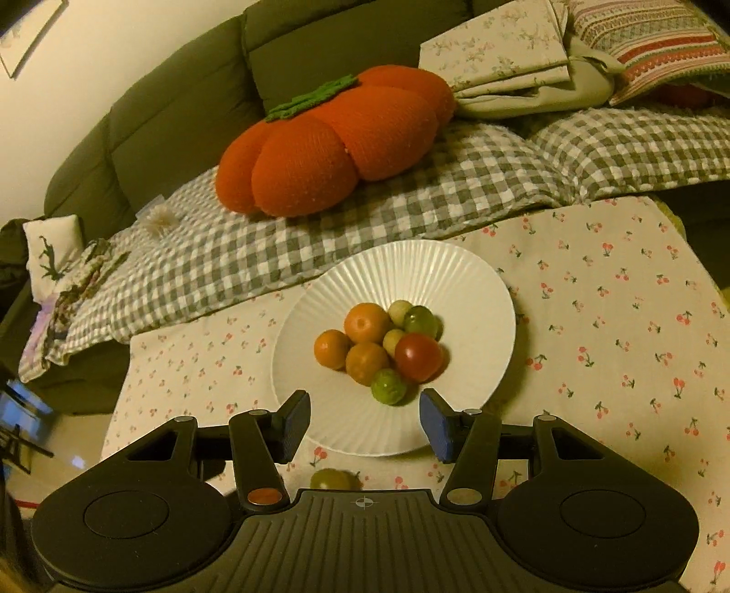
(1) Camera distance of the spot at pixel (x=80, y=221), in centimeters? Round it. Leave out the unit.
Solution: 89
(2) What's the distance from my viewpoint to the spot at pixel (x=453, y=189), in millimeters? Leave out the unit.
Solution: 373
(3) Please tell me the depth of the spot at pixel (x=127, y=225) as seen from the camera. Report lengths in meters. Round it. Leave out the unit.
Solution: 0.94
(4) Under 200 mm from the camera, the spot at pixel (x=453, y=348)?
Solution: No.
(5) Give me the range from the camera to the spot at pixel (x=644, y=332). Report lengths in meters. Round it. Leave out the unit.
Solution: 0.22
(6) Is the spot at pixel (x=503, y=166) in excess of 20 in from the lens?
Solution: No.
